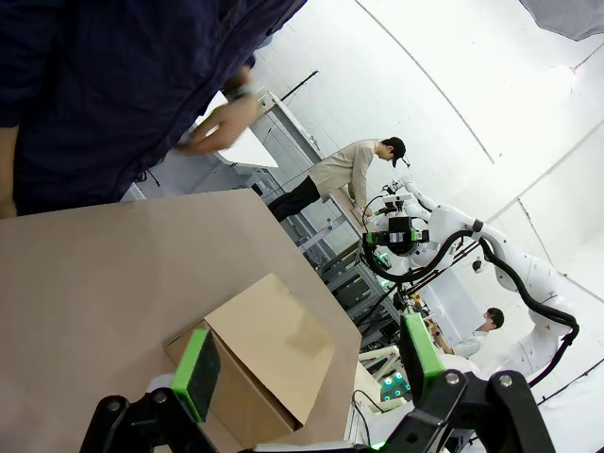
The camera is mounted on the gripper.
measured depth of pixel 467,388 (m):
0.09
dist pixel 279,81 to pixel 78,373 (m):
4.33
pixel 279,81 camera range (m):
4.09
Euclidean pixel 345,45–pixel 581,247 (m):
3.99
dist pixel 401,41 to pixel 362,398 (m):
4.01
